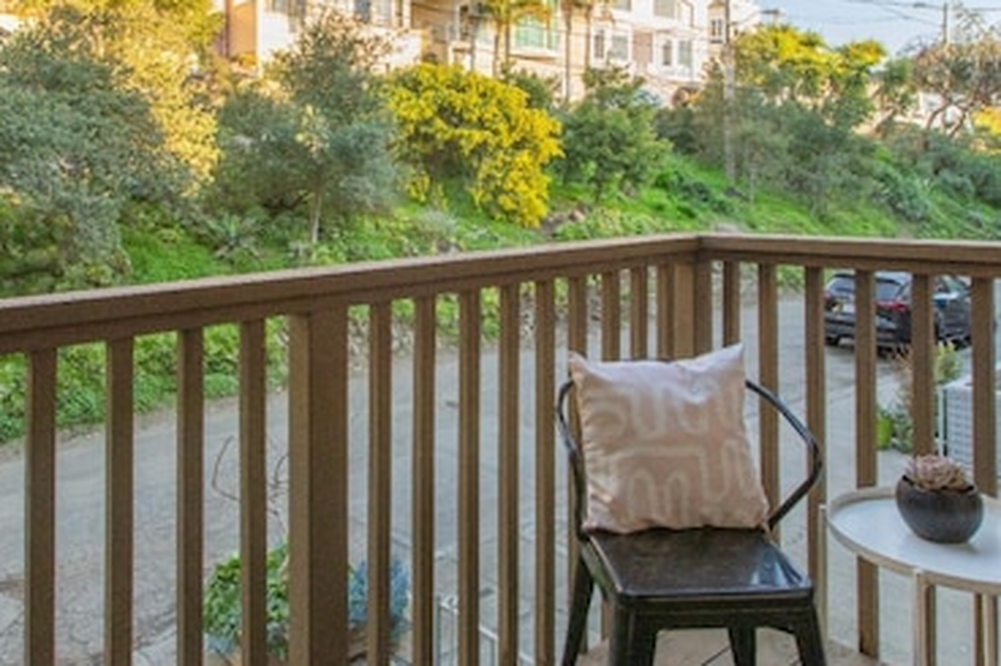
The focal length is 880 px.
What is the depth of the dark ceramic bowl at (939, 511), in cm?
149.3
